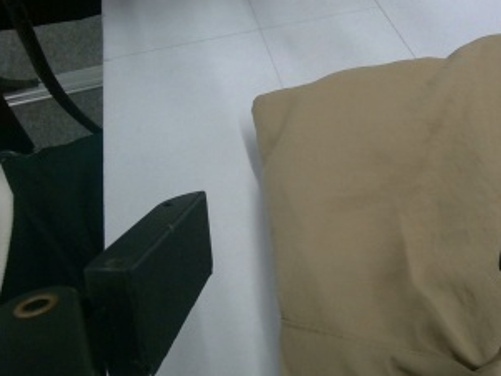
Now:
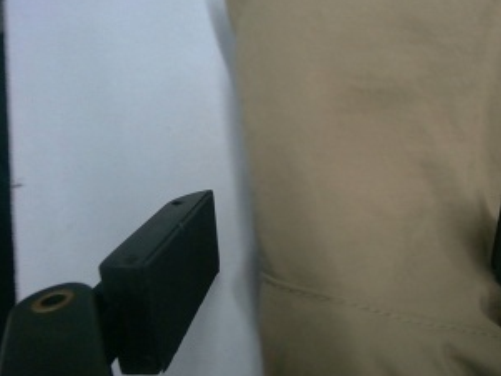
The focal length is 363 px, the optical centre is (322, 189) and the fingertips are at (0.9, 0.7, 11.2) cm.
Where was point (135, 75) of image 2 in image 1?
[191, 187]
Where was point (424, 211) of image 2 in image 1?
[388, 275]
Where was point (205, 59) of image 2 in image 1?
[242, 175]
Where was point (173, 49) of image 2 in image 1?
[219, 167]
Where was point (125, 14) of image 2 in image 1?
[186, 144]
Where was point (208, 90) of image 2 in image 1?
[243, 196]
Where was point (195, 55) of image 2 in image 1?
[234, 172]
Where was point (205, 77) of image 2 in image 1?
[241, 187]
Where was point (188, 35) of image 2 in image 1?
[230, 158]
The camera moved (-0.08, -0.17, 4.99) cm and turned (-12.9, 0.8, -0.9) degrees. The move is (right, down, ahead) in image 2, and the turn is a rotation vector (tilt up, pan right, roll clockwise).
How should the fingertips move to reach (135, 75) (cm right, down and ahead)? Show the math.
Same point in image 1: (191, 187)
Lens distortion: small
With the camera's turn undone = (191, 187) rotated by (12.9, -0.8, 0.9) degrees = (182, 101)
Disparity in x = 182 - 135 = 47 px
Pixels from centre = 182 - 322 = -140 px
Depth = (focal length · move right - pixels from centre · move ahead) / disparity = (363 · (-0.08) - (-140) · 4.99) / 47 = (-29.04 - (-698.6)) / 47 = 669.56 / 47 = 14.2 cm
Right of the camera = (x - centre x) · depth / focal length = (135 - 322) · 14.2 / 363 = -7.3 cm
Down from the camera = (y - centre y) · depth / focal length = (75 - 189) · 14.2 / 363 = -4.5 cm
Offset = (right, down, depth) - fingertips = (-7.3, -4.5, 14.2) - (0.9, 0.7, 11.2) = (-8.2, -5.2, 3.0) cm
Between the fingers? no
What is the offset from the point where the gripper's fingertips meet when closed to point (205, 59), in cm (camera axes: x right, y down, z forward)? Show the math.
Same point in image 1: (242, 175)
Lens distortion: small
With the camera's turn undone = (242, 175) rotated by (12.9, -0.8, 0.9) degrees = (235, 89)
Disparity in x = 235 - 205 = 30 px
Pixels from centre = 235 - 322 = -87 px
Depth = (focal length · move right - pixels from centre · move ahead) / disparity = (363 · (-0.08) - (-87) · 4.99) / 30 = (-29.04 - (-434.13)) / 30 = 405.09 / 30 = 13.5 cm
Right of the camera = (x - centre x) · depth / focal length = (205 - 322) · 13.5 / 363 = -4.4 cm
Down from the camera = (y - centre y) · depth / focal length = (59 - 189) · 13.5 / 363 = -4.8 cm
Offset = (right, down, depth) - fingertips = (-4.4, -4.8, 13.5) - (0.9, 0.7, 11.2) = (-5.3, -5.5, 2.3) cm
Between the fingers? no
